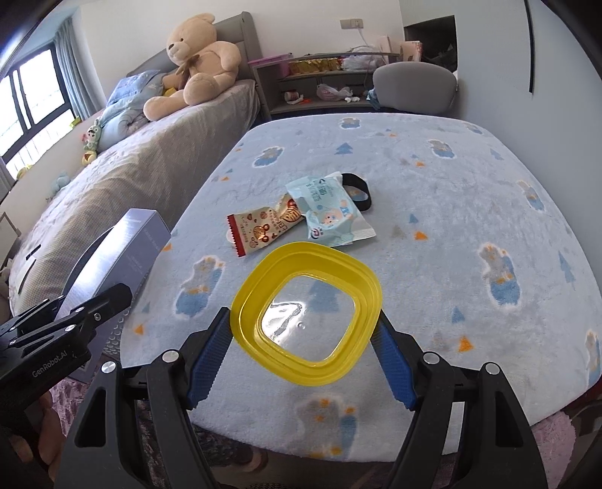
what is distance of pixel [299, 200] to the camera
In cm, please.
26.4 centimeters
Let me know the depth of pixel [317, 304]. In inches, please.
8.3 inches
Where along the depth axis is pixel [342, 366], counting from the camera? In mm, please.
95 millimeters
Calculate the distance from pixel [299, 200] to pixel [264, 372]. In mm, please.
186 millimeters
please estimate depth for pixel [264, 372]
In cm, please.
17.6 centimeters
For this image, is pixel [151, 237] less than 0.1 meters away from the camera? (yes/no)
No
